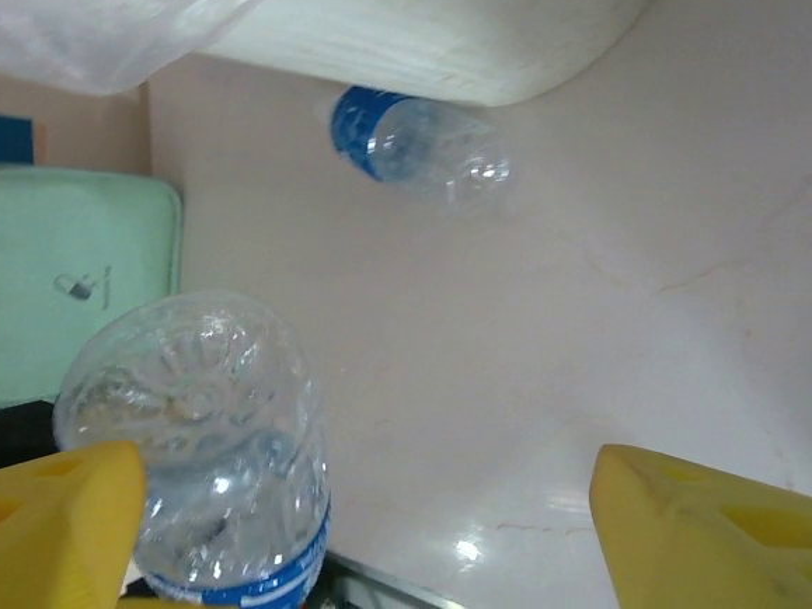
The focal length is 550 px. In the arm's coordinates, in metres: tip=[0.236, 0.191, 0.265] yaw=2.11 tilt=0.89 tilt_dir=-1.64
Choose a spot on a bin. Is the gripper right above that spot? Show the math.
Bin: pixel (476, 20)
Spot straight below the gripper: (731, 341)
Offset right in the image ≈ -0.070 m
Offset up in the image ≈ 0.142 m
Image right, in the arm's axes = (cos(yaw), sin(yaw)) = (cos(2.11), sin(2.11)) = (-0.513, 0.858)
Image up, in the arm's axes = (-sin(yaw), cos(yaw)) = (-0.858, -0.513)
Move = offset right × image right + offset up × image up = -0.070 × (-0.513, 0.858) + 0.142 × (-0.858, -0.513) = (-0.086, -0.133) m
Goal = tip + move = (0.236, 0.191) + (-0.086, -0.133) = (0.150, 0.058) m
Distance to move = √((-0.086)² + (-0.133)²) = 0.158 m
Lined up (within 0.02 m)? 0.158 ≥ 0.02, so no
